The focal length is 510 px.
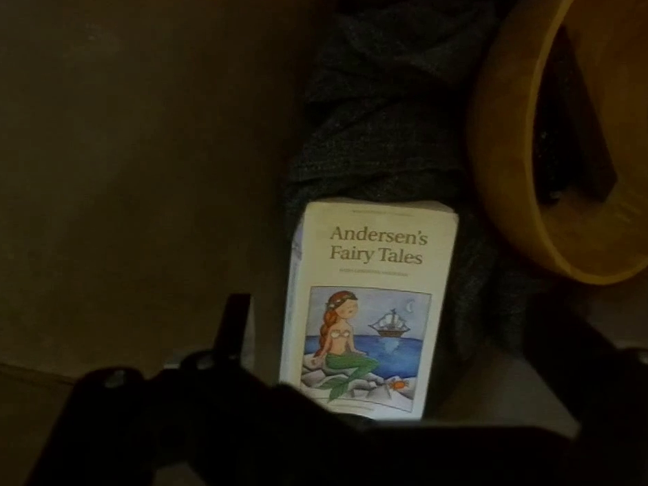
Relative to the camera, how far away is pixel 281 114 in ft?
1.370

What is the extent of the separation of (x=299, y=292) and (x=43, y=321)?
0.631 feet

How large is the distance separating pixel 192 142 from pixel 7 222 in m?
0.139

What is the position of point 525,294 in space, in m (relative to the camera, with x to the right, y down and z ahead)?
(0.182, 0.047, 0.470)

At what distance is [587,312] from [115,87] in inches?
18.95

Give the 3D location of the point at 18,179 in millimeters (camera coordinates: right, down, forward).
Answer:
(-203, -42, 324)

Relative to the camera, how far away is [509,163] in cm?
38.2

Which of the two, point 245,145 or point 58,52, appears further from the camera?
point 245,145

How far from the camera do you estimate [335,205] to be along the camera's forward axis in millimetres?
402

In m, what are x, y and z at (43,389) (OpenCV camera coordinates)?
(-0.202, 0.105, 0.353)

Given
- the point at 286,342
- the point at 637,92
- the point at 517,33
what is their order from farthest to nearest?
1. the point at 637,92
2. the point at 286,342
3. the point at 517,33

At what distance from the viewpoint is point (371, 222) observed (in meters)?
0.413

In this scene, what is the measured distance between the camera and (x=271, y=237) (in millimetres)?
430

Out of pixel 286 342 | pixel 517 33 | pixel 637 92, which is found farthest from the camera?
pixel 637 92

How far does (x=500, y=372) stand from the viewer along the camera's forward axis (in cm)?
54.3

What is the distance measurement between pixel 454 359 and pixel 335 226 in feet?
0.629

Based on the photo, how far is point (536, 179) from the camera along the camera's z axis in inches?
20.41

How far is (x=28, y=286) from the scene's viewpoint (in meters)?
0.338

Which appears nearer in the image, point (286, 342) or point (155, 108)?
point (155, 108)

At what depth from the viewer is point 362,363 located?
450 mm

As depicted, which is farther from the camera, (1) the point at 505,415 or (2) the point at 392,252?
(1) the point at 505,415

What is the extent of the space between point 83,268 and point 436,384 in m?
0.339

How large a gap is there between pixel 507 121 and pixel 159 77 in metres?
0.255
